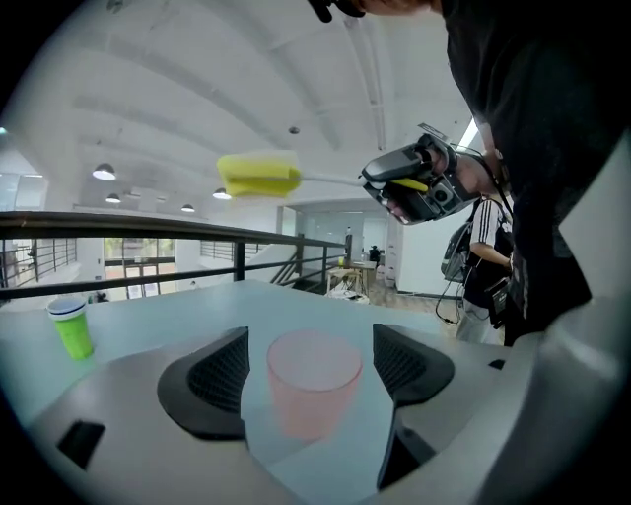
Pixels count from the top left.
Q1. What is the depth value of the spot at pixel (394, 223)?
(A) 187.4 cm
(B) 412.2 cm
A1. B

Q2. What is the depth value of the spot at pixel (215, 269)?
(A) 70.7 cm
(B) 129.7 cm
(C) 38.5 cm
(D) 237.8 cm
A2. A

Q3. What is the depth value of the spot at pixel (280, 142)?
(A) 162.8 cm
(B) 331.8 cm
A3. B

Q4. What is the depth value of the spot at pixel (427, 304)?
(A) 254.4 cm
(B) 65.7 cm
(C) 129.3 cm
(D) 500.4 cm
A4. A

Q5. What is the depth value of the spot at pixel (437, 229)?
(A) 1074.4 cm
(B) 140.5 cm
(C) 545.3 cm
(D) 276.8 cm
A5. D

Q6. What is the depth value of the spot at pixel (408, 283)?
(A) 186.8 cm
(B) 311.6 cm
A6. B

